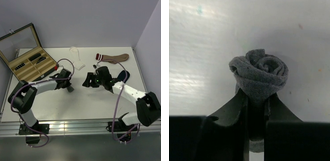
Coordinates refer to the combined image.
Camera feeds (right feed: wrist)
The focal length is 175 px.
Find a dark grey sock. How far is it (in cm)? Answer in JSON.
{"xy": [259, 73], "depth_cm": 10.8}
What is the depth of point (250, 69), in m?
0.109
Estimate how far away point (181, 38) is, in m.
0.169
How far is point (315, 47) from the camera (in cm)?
19.5
